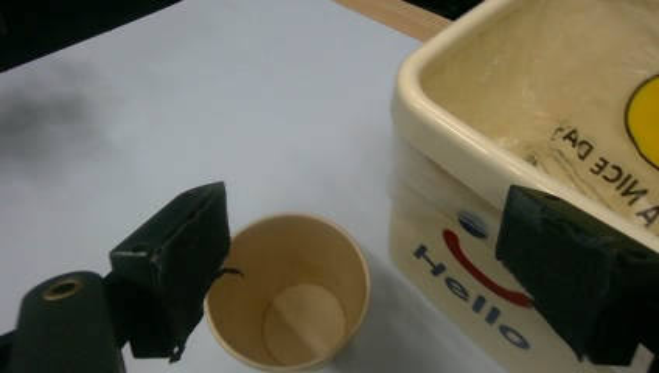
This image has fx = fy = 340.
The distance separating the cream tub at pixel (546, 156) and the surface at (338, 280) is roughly 182mm.
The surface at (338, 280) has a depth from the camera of 205mm.
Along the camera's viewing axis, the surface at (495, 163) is 104mm out.
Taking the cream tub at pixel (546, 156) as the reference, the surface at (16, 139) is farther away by 82mm.
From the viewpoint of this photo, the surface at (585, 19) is 191mm away.
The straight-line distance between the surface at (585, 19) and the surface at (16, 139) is 480mm.
